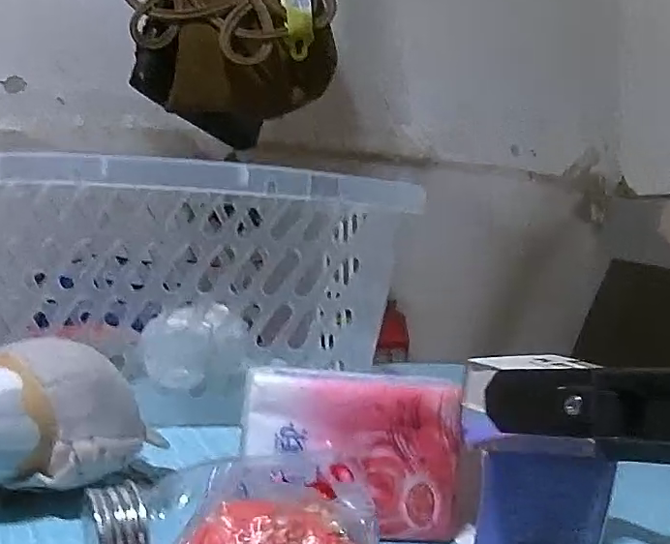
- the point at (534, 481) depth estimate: 220 millimetres
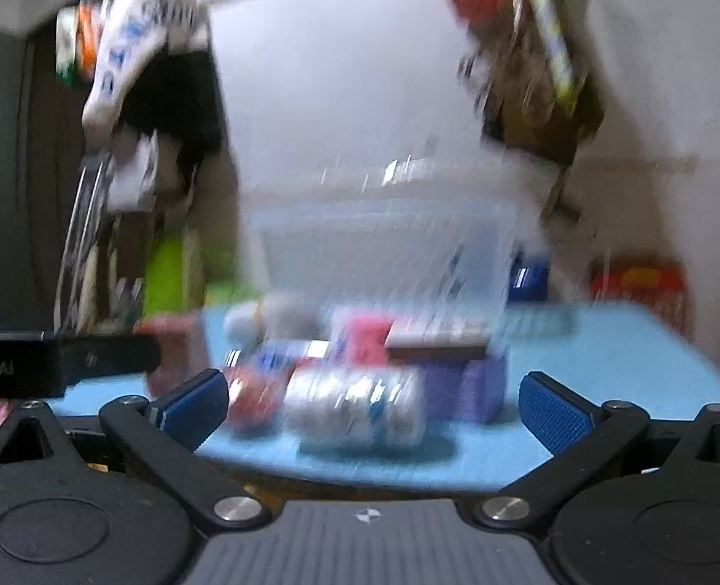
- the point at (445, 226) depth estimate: 393 millimetres
